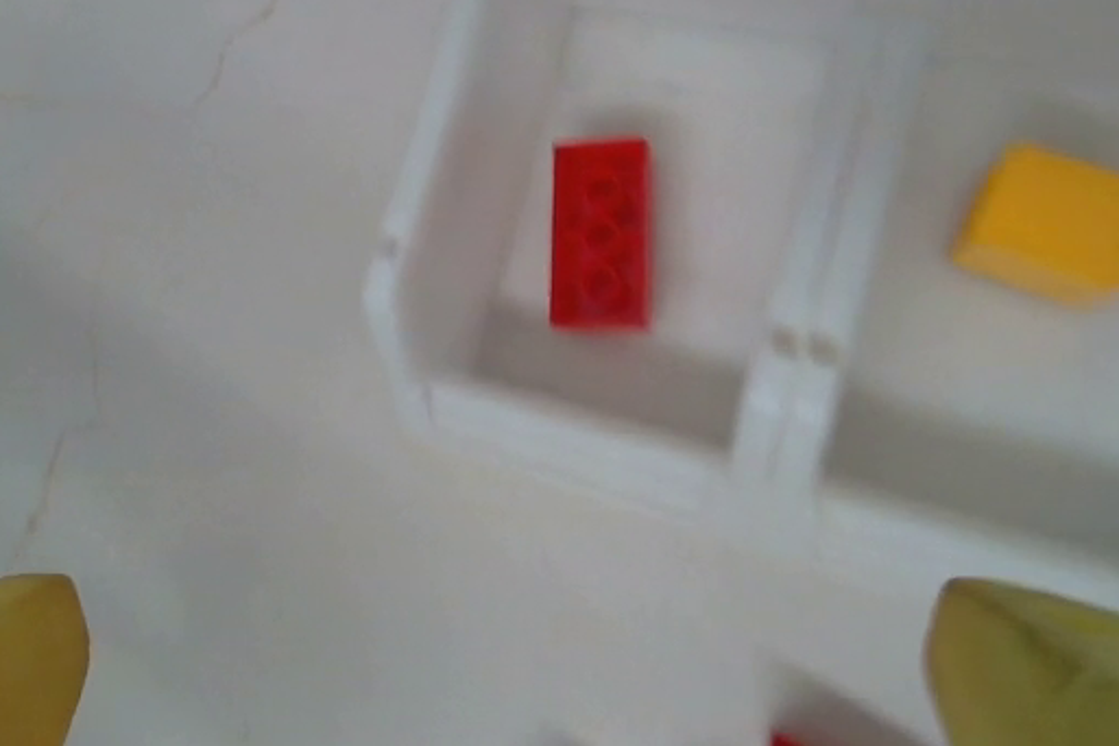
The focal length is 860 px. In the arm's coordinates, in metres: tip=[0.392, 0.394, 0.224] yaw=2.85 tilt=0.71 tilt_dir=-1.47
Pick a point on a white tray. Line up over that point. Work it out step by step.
White tray: at (566, 422)
Going straight down, the gripper lands at: (691, 519)
Offset right in the picture ≈ -0.033 m
Offset up in the picture ≈ 0.030 m
Picture right, in the arm's axes = (cos(yaw), sin(yaw)) = (cos(2.85), sin(2.85)) = (-0.958, 0.287)
Picture up, in the arm's axes = (-sin(yaw), cos(yaw)) = (-0.287, -0.958)
Move = offset right × picture right + offset up × picture up = -0.033 × (-0.958, 0.287) + 0.030 × (-0.287, -0.958) = (0.023, -0.038) m
Target = tip + move = (0.392, 0.394) + (0.023, -0.038) = (0.415, 0.356) m
Distance to move = √(0.023² + (-0.038)²) = 0.044 m
Lined up already (within 0.02 m)? 0.044 ≥ 0.02, so no
